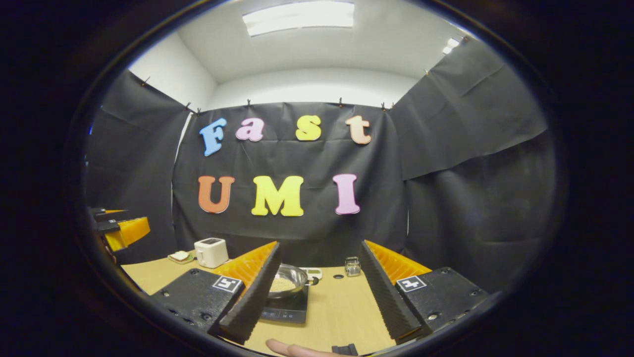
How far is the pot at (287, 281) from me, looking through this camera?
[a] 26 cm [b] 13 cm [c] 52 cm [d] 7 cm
[c] 52 cm
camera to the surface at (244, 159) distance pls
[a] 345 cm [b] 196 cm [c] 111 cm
[c] 111 cm
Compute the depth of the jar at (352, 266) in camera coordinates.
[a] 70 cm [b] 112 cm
[a] 70 cm
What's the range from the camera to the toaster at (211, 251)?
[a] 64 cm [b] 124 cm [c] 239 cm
[a] 64 cm
